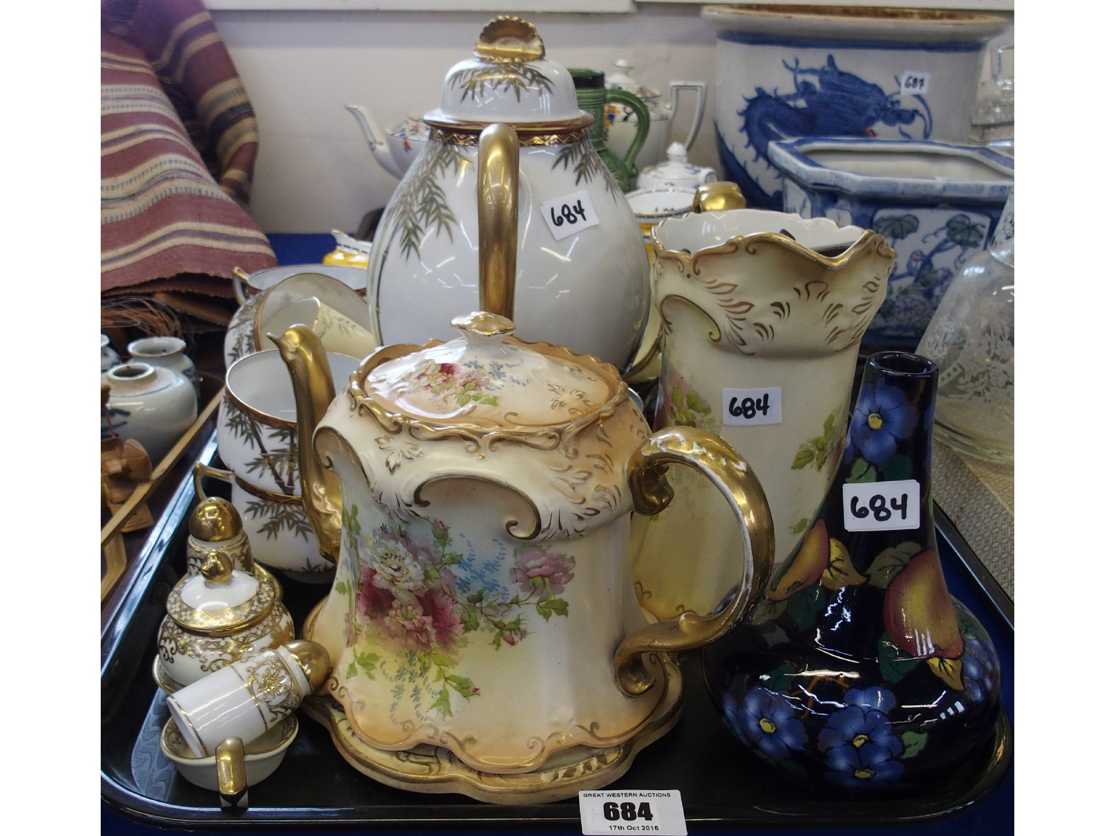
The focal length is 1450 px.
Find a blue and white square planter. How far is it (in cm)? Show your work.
Position in the image: (901, 211)
Edges: (774, 142), (968, 258)
Span in pixels = √((968 - 774)² + (258 - 142)²) = 226 px
Actual span ≈ 15.6 cm
Distance from the camera = focal length · actual span / span in pixels = 1450 · 15.6 / 226 = 100.1 cm
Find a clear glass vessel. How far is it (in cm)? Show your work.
Position in the image: (978, 350)
Edges: (971, 453), (1011, 192)
Span in pixels = √((1011 - 971)² + (453 - 192)²) = 264 px
Actual span ≈ 16.2 cm
Distance from the camera = focal length · actual span / span in pixels = 1450 · 16.2 / 264 = 89.0 cm
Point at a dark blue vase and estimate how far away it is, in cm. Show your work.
Position in the image: (864, 622)
Edges: (844, 793), (901, 355)
Span in pixels = √((901 - 844)² + (793 - 355)²) = 442 px
Actual span ≈ 18.6 cm
Distance from the camera = focal length · actual span / span in pixels = 1450 · 18.6 / 442 = 61.0 cm
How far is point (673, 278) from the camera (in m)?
0.675
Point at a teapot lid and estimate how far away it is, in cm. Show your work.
Position in the image: (488, 380)
Edges: (358, 376), (621, 382)
Span in pixels = √((621 - 358)² + (382 - 376)²) = 263 px
Actual span ≈ 11.3 cm
Distance from the camera = focal length · actual span / span in pixels = 1450 · 11.3 / 263 = 62.3 cm
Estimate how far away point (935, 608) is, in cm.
61.6
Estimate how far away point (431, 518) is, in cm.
59.1
